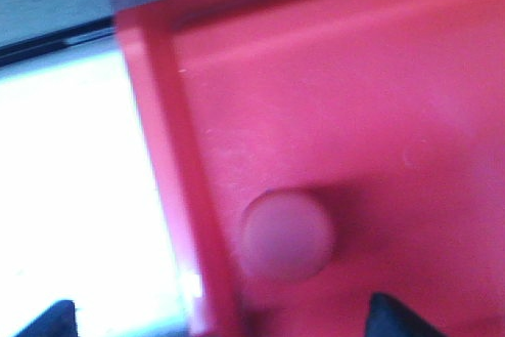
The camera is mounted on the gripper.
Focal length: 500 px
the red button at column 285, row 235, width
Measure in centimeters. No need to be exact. Just about 4 cm.
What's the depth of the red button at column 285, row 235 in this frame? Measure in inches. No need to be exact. Roughly 8 in from the viewpoint.
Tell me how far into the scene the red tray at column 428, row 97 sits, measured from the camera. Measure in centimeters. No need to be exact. Depth: 26 cm.
